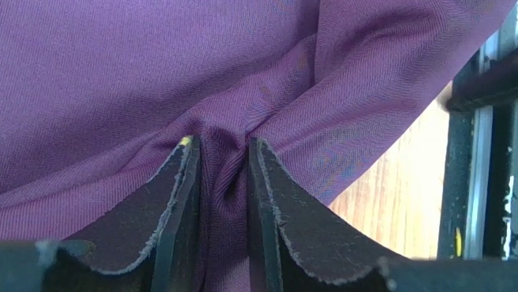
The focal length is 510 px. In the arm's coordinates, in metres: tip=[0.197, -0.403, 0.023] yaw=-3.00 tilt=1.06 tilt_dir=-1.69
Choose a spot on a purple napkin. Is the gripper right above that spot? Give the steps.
Purple napkin: pixel (116, 38)
Spot straight below the gripper: (201, 154)
Error right in the picture ≈ -0.029 m
Error up in the picture ≈ 0.034 m
Picture right, in the arm's axes = (cos(yaw), sin(yaw)) = (cos(-3.00), sin(-3.00)) = (-0.990, -0.141)
Picture up, in the arm's axes = (-sin(yaw), cos(yaw)) = (0.141, -0.990)
Move = error right × picture right + error up × picture up = -0.029 × (-0.990, -0.141) + 0.034 × (0.141, -0.990) = (0.034, -0.030) m
Goal = tip + move = (0.197, -0.403) + (0.034, -0.030) = (0.231, -0.433) m
Distance to move = √(0.034² + (-0.030)²) = 0.045 m
Lined up (within 0.02 m)? 0.045 ≥ 0.02, so no
